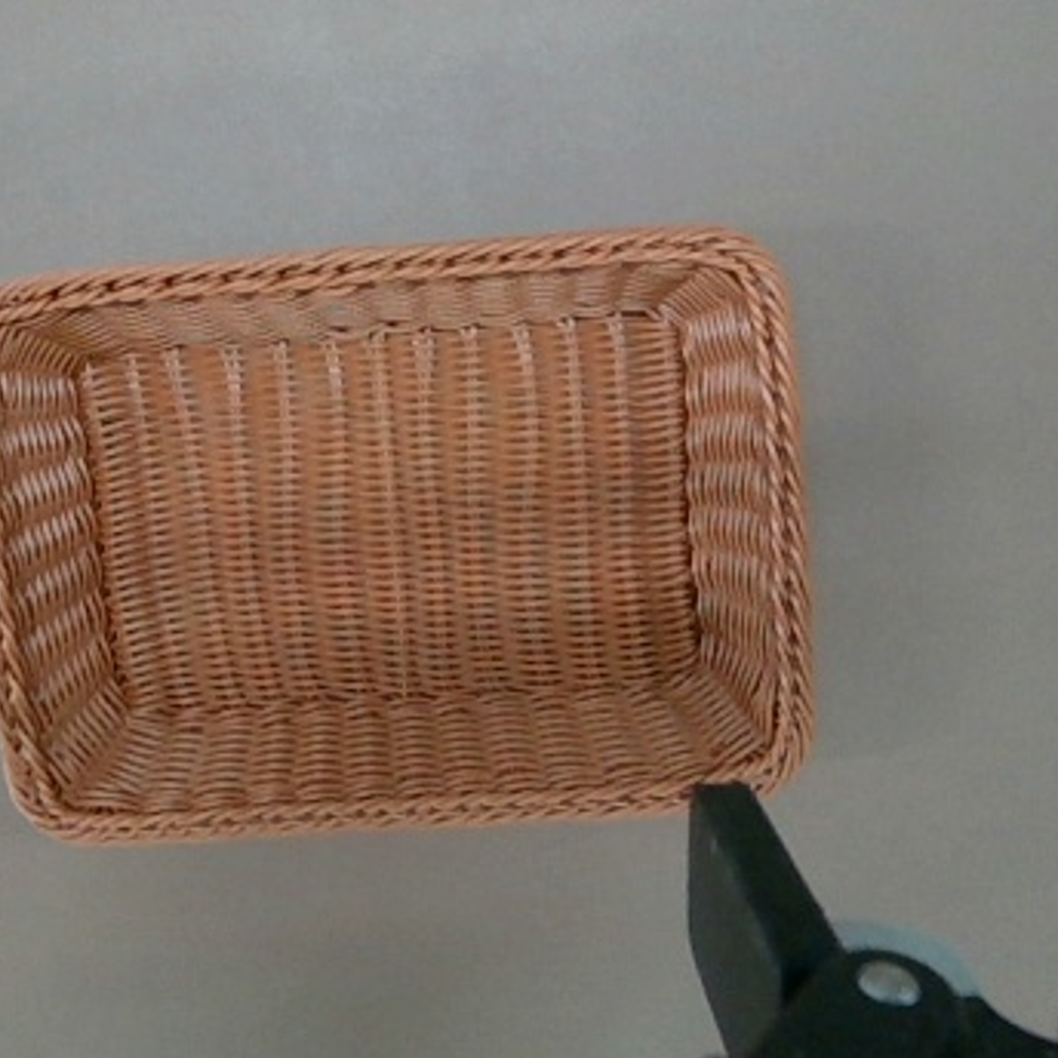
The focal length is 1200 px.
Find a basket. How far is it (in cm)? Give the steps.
Pixel: (379, 776)
Opposite edges: (366, 251), (405, 822)
Apparent size = sqrt((405 - 366)^2 + (822 - 251)^2) = 572 px
Actual size: about 23.3 cm
Distance = focal length * actual size / apparent size = 1200 * 23.3 / 572 = 48.9 cm
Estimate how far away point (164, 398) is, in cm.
54.4
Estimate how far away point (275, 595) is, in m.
0.55
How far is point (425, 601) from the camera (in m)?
0.55
